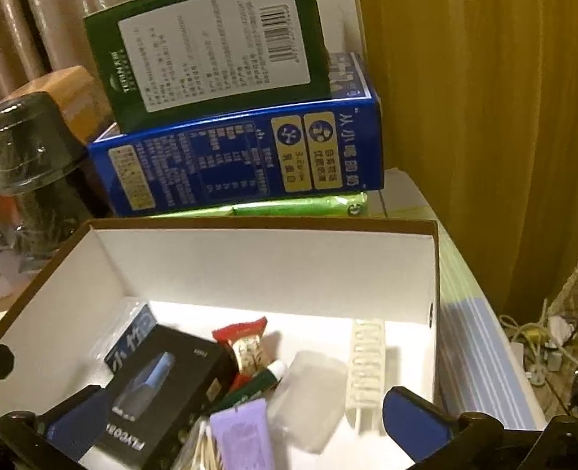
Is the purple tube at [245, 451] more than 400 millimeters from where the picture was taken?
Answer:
no
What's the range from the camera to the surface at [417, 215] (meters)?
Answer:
0.524 meters
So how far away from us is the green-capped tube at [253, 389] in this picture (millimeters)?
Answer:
323 millimeters
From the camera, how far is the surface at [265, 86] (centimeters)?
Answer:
34.8 centimeters
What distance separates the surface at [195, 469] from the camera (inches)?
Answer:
10.6 inches
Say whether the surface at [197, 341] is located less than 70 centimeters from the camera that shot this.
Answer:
yes
